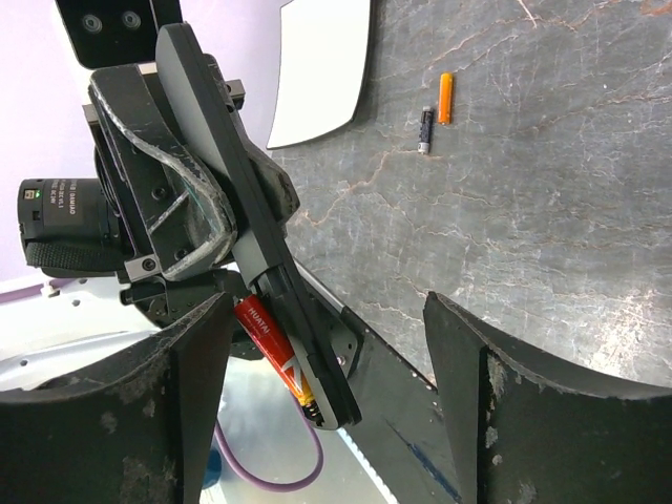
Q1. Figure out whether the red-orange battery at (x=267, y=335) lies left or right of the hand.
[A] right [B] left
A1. B

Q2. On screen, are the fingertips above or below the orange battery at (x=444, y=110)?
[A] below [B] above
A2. A

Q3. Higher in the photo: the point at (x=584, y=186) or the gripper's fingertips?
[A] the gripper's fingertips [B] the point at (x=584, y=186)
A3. B

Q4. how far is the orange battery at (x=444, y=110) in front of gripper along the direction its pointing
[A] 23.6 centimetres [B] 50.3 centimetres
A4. A

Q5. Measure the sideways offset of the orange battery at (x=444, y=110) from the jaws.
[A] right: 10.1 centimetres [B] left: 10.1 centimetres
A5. A

